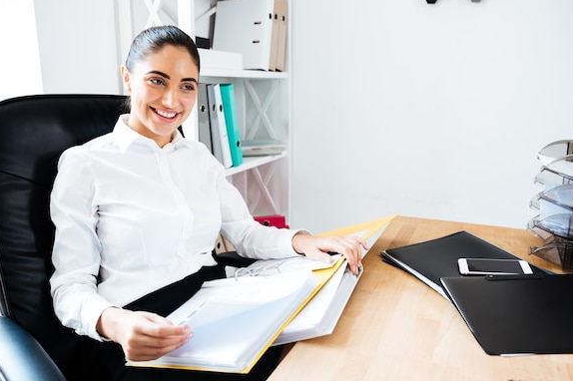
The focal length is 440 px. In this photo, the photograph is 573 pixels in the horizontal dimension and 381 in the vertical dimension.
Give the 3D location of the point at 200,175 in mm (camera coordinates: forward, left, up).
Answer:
(1062, 207, 37)

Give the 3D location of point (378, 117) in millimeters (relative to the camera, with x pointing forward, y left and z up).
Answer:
(2051, -427, 339)

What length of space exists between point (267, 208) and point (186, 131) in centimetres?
86

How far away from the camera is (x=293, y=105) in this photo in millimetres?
2222

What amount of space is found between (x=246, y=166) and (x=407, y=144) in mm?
750

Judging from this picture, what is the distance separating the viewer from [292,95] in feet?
7.27

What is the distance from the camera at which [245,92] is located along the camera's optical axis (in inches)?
87.4

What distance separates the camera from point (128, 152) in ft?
3.04

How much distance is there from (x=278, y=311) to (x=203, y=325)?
0.37 feet

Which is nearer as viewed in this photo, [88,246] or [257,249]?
[88,246]

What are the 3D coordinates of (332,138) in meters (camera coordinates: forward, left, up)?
(2.18, -0.23, 0.26)

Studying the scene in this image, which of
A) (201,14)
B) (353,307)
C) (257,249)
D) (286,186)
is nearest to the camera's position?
(353,307)

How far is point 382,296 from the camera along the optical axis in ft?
2.57

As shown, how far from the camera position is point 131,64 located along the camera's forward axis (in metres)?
0.94

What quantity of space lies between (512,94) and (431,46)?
384 millimetres

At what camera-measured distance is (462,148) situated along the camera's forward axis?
1.92 m

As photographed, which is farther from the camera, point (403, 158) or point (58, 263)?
point (403, 158)

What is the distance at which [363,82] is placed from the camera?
6.72 feet

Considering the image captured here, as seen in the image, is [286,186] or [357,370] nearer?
[357,370]

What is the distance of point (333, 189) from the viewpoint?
223cm

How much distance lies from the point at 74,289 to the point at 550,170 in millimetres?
951

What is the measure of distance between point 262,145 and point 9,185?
1.36 meters

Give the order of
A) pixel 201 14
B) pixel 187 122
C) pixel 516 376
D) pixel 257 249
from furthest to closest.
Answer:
pixel 201 14 > pixel 187 122 > pixel 257 249 > pixel 516 376
